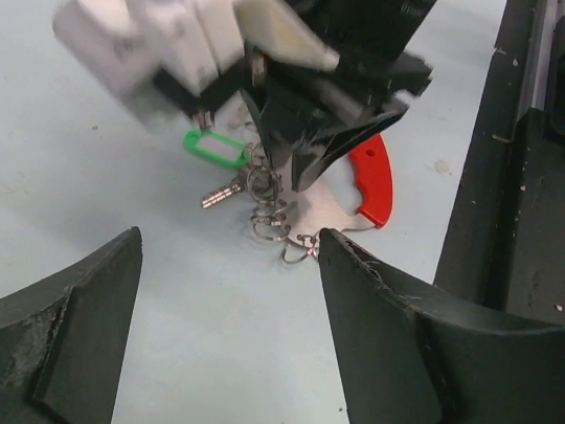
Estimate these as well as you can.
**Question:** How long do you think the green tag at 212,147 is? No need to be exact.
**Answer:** 5cm

